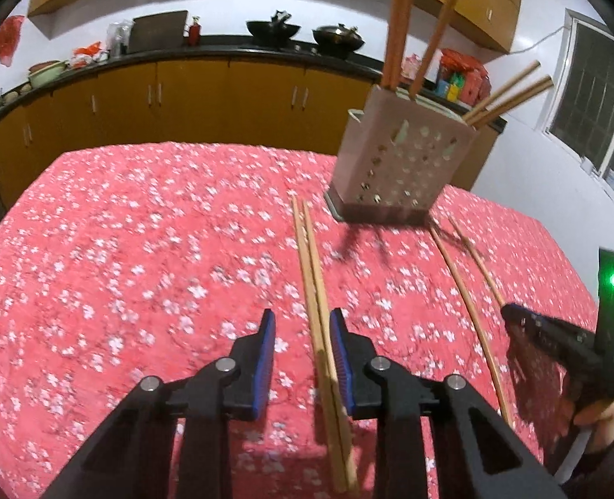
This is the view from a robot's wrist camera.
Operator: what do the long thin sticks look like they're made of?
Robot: they look like they're made of wood.
Operator: From the camera, how far is the surface at x=96, y=216? (Unit: cm)
Robot: 19.4 cm
Operator: How much deeper does the surface at x=147, y=240 sit in the image than the surface at x=138, y=379? (Unit: cm)
Robot: 7.7 cm
Operator: depth check: the surface at x=293, y=465 beyond the red floral tablecloth at x=139, y=254? True or false?
Robot: false
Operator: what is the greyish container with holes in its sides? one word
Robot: basket
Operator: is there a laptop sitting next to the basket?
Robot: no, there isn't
